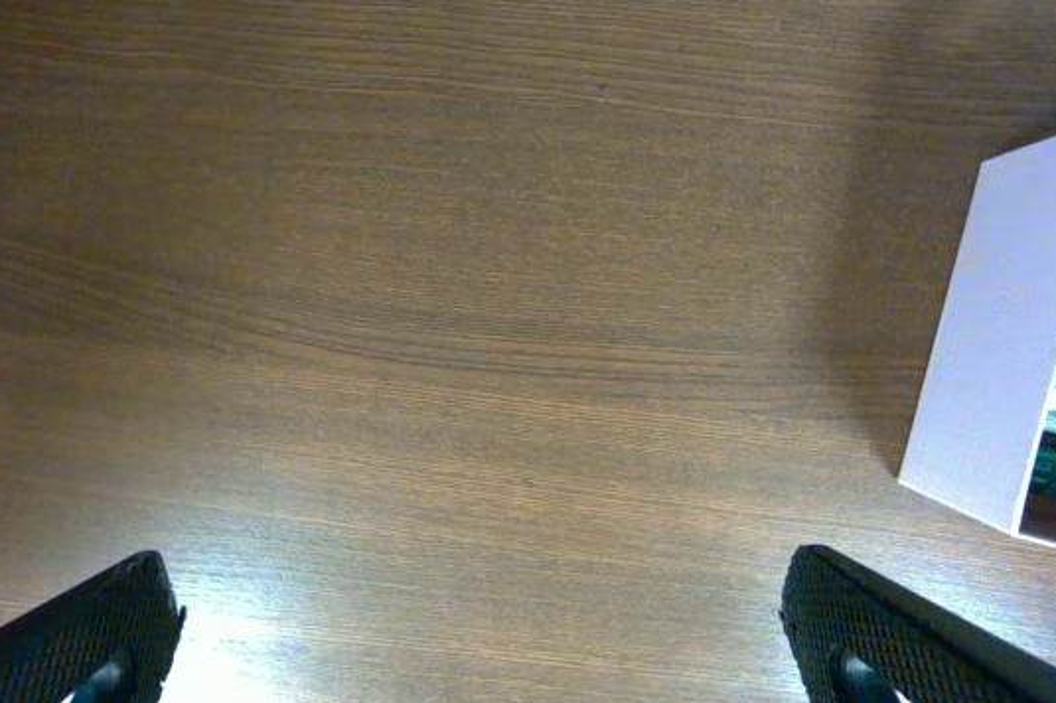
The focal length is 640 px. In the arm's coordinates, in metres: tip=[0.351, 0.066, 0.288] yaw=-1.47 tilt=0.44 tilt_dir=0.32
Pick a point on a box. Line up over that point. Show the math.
Box: at (1045, 186)
Where the gripper would land: (536, 398)
Offset right in the image ~ 0.245 m
Offset up in the image ~ 0.114 m
Image right, in the arm's axes = (cos(yaw), sin(yaw)) = (cos(-1.47), sin(-1.47)) = (0.101, -0.995)
Image up, in the arm's axes = (-sin(yaw), cos(yaw)) = (0.995, 0.101)
Move = offset right * image right + offset up * image up = 0.245 * (0.101, -0.995) + 0.114 * (0.995, 0.101) = (0.138, -0.232) m
New position = tip + move = (0.351, 0.066) + (0.138, -0.232) = (0.489, -0.166) m
Length of the move = sqrt(0.138**2 + (-0.232)**2) = 0.270 m
Lined up already (within 0.02 m)? 0.270 >= 0.02, so no
